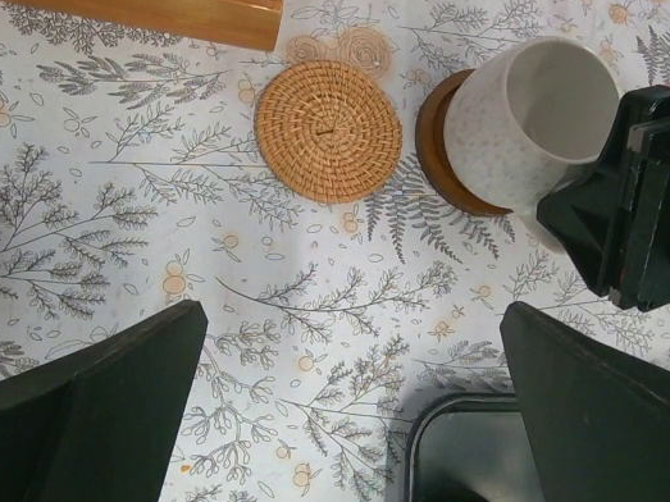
Estimate, in the real 3D scene, the distance from the woven tan coaster at 328,131 to point 337,332. Answer: 13.2 cm.
Looking at this photo, what's the depth of point 159,7? Answer: 29.6 cm.
How far away from the viewer does the woven tan coaster at 328,131 sit? Answer: 33.2 cm.
What depth does the camera see point 121,327 at? Answer: 29.5 cm.
